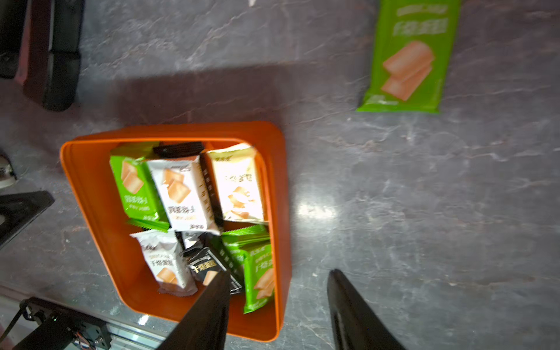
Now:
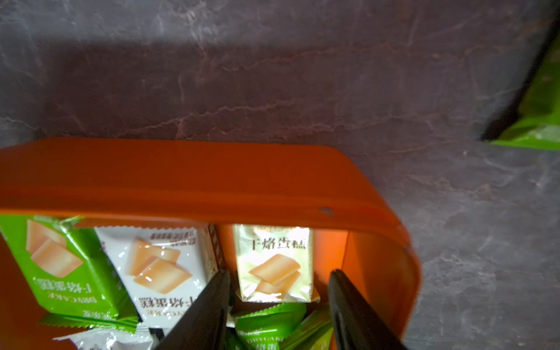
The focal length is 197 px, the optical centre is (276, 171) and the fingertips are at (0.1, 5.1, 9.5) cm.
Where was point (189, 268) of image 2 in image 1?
[189, 186]
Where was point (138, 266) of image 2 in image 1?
[166, 185]
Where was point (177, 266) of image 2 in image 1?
[183, 184]
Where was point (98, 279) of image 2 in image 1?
[149, 194]
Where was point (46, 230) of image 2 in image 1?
[129, 166]
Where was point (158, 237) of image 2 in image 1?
[174, 167]
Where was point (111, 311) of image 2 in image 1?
[155, 215]
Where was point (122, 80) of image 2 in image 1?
[162, 94]
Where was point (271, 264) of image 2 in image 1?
[236, 192]
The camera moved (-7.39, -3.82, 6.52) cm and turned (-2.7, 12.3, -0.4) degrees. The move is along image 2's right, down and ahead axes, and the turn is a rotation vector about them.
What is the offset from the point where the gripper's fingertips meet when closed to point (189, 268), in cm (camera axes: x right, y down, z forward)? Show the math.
Match in image 1: (189, 186)
Lens distortion: small
With the camera's turn undone = (189, 186) rotated by (2.7, -12.3, 0.4) degrees = (132, 177)
Shift in y = 177 - 268 = -91 px
Pixels from centre = 177 - 171 = 6 px
Depth = (focal length * move down - pixels from centre * move ahead) / shift = (197 * (-3.82) - 6 * 6.52) / (-91) = (-752.54 - 39.12) / (-91) = -791.66 / (-91) = 8.7 cm
Right of the camera ≈ -3.8 cm
Down from the camera ≈ 4.0 cm
From the fingertips = (right, down, depth) - fingertips = (-3.8, 4.0, 8.7) - (0.1, 5.1, 9.5) = (-3.9, -1.1, -0.8) cm
Would closing now pinch that exact spot? maybe
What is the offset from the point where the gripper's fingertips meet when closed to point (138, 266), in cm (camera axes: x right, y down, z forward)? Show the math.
Match in image 1: (166, 185)
Lens distortion: small
With the camera's turn undone = (166, 185) rotated by (2.7, -12.3, 0.4) degrees = (102, 176)
Shift in y = 176 - 266 = -90 px
Pixels from centre = 176 - 171 = 5 px
Depth = (focal length * move down - pixels from centre * move ahead) / shift = (197 * (-3.82) - 5 * 6.52) / (-90) = (-752.54 - 32.6) / (-90) = -785.14 / (-90) = 8.7 cm
Right of the camera ≈ -6.1 cm
Down from the camera ≈ 3.9 cm
From the fingertips = (right, down, depth) - fingertips = (-6.1, 3.9, 8.7) - (0.1, 5.1, 9.5) = (-6.2, -1.2, -0.8) cm
Would closing now pinch that exact spot? no
